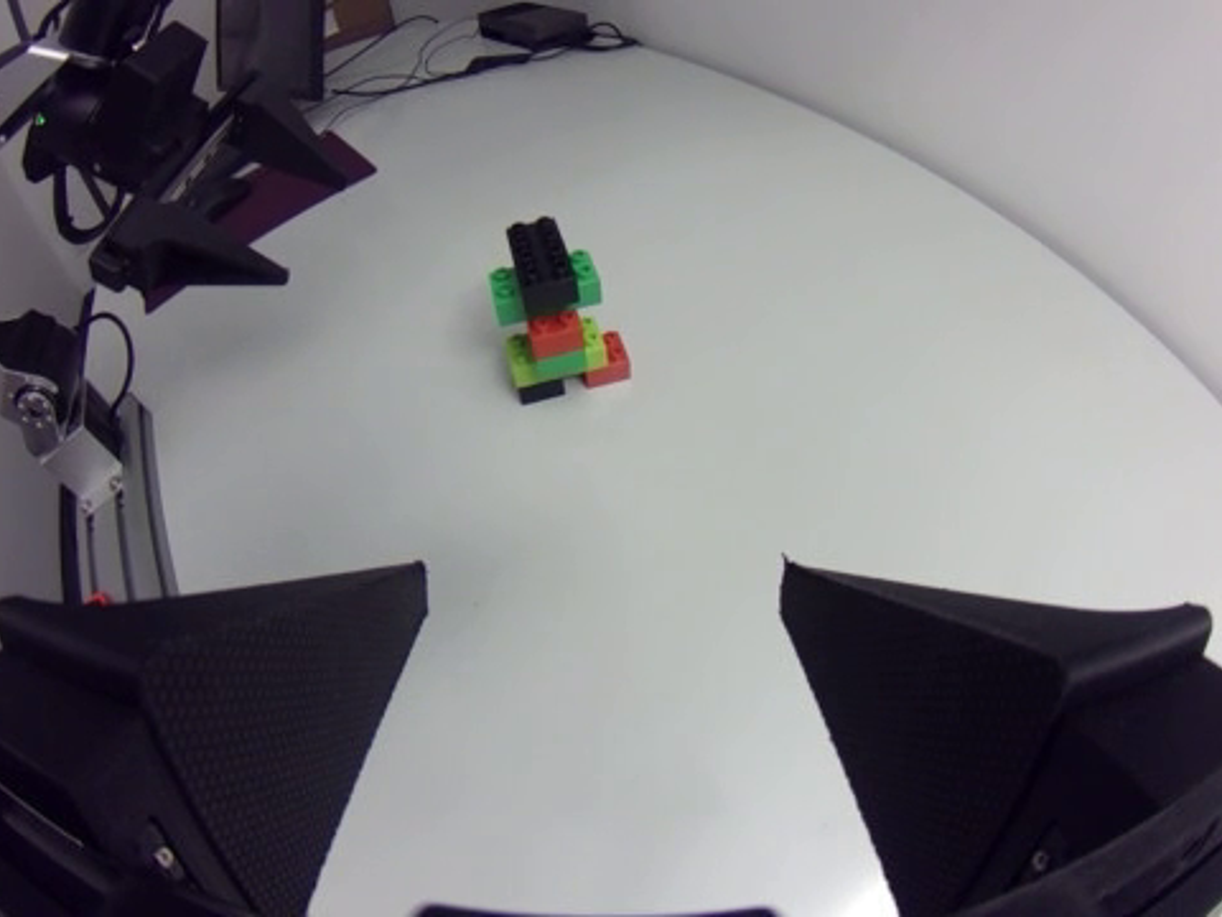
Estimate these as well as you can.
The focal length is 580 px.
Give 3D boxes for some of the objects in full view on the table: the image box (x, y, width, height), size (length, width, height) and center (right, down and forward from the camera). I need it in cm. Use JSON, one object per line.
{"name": "colorful toy brick stack", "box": [489, 217, 142, 188], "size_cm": [7.9, 5.5, 11.7], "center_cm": [-3.0, -8.2, 35.9]}

